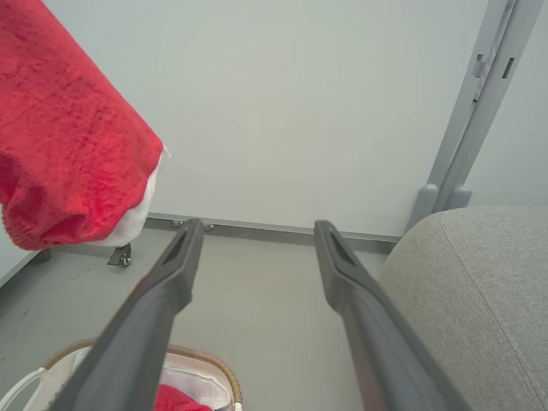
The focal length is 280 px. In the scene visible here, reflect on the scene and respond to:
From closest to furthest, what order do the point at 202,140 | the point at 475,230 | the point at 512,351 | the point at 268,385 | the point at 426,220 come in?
the point at 512,351 < the point at 475,230 < the point at 426,220 < the point at 268,385 < the point at 202,140

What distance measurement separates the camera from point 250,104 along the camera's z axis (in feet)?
1.955

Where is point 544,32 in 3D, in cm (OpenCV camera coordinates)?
(46.3, -29.6, 48.4)

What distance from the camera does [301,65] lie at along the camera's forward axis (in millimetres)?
548

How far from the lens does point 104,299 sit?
0.628 meters

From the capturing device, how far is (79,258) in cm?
73.1

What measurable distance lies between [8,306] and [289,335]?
2.184ft

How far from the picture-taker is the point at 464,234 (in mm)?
357

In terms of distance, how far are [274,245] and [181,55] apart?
0.532 metres

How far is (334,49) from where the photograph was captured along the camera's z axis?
529 millimetres

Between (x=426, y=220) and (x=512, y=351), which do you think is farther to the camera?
(x=426, y=220)

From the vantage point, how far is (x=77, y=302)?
2.022ft

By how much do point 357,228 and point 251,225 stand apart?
0.918 feet

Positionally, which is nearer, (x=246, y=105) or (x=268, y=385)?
(x=268, y=385)

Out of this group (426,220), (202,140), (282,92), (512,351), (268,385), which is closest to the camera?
(512,351)

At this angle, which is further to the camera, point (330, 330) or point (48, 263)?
point (48, 263)

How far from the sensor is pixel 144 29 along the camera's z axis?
0.527 meters

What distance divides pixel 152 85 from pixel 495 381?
2.309ft

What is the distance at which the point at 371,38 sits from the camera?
0.514 metres

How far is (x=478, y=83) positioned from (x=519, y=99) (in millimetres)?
83

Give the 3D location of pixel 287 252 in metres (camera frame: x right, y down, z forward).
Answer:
(0.039, 0.132, 0.790)

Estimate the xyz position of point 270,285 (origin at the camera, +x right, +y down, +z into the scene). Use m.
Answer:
(-0.008, 0.199, 0.691)

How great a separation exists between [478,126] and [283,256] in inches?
20.49
